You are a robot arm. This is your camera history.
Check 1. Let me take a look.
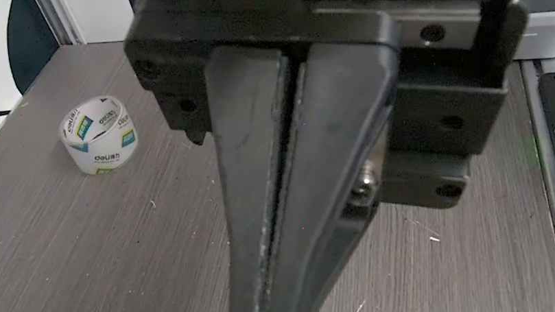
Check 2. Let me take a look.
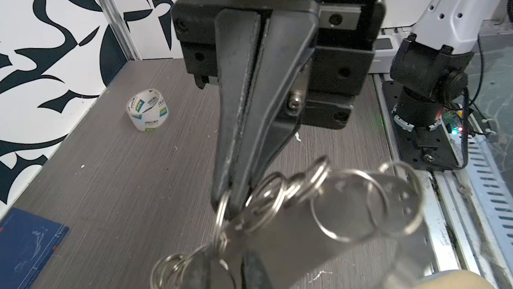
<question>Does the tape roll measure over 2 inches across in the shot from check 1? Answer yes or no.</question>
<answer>yes</answer>
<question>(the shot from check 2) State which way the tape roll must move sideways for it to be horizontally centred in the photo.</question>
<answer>right</answer>
